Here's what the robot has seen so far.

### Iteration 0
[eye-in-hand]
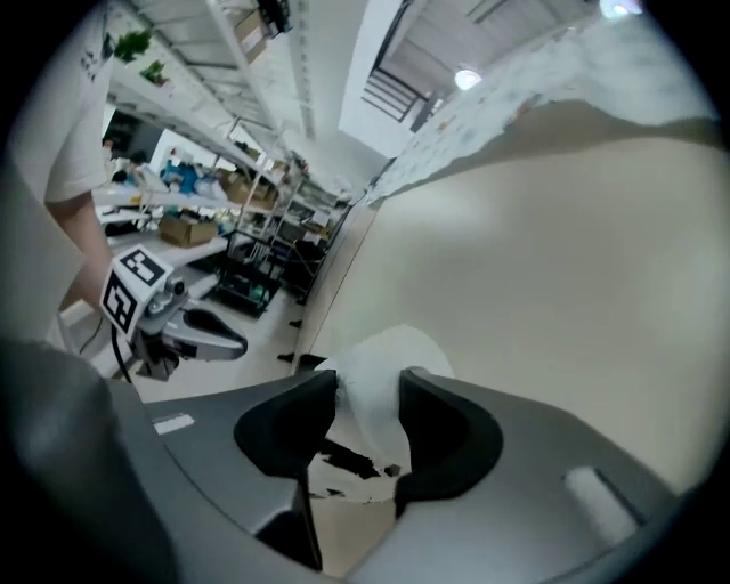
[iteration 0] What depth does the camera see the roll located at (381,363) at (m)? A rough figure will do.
0.1 m

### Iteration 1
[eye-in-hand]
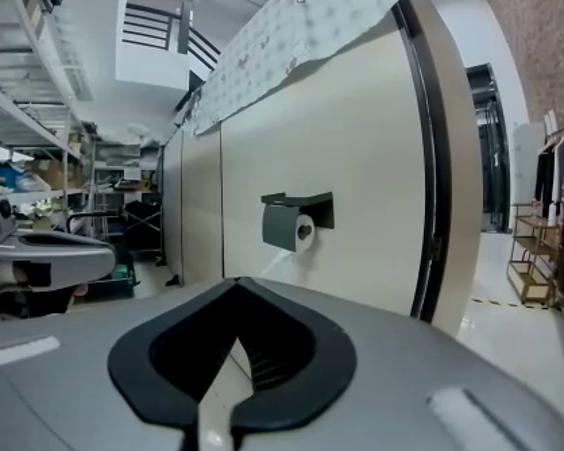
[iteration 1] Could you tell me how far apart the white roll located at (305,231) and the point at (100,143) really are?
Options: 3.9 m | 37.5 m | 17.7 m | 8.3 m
3.9 m
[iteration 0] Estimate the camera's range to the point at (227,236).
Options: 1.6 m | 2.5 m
1.6 m
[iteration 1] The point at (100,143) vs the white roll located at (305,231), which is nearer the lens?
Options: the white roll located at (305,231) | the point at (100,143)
the white roll located at (305,231)
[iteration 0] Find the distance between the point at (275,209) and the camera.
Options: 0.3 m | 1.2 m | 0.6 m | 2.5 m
2.5 m
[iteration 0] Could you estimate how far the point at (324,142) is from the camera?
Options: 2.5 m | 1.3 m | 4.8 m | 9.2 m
2.5 m
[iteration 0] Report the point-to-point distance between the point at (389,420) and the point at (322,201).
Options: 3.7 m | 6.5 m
3.7 m
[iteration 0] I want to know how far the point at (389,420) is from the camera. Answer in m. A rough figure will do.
0.1 m
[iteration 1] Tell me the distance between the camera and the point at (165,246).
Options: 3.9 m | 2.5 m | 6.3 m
2.5 m
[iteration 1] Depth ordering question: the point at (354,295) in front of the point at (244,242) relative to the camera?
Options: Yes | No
Yes
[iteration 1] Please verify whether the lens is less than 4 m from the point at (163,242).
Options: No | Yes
Yes
